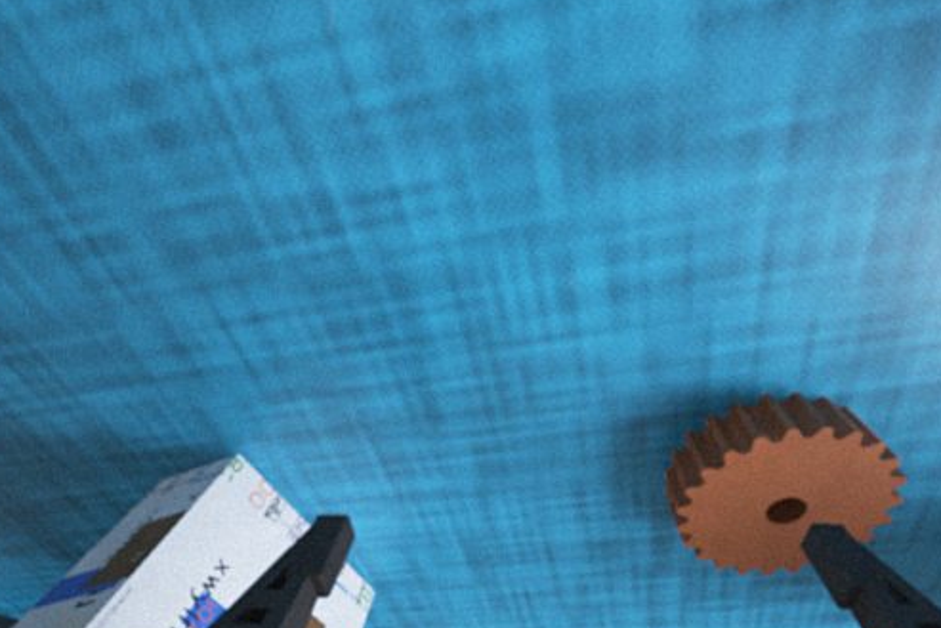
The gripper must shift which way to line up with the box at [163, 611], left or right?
left
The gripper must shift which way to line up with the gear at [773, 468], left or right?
right
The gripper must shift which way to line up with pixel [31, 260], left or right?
left
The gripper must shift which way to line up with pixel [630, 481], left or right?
right
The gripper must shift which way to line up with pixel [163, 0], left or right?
left
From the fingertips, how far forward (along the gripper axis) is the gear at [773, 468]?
19mm
